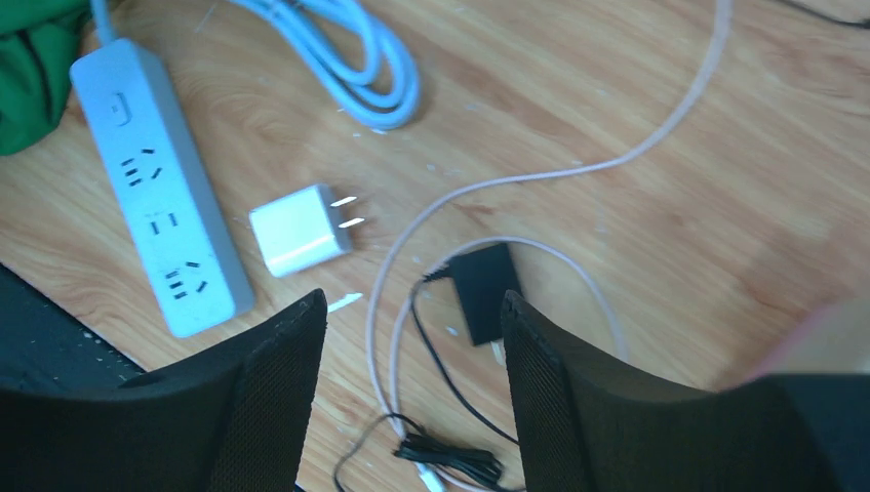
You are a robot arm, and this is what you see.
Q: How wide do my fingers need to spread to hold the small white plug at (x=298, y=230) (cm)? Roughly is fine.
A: 5 centimeters
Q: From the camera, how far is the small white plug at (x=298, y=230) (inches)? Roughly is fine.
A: 9 inches
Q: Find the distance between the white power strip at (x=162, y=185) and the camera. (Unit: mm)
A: 249 millimeters
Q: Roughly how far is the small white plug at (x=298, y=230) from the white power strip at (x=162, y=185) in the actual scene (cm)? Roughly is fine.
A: 8 centimeters
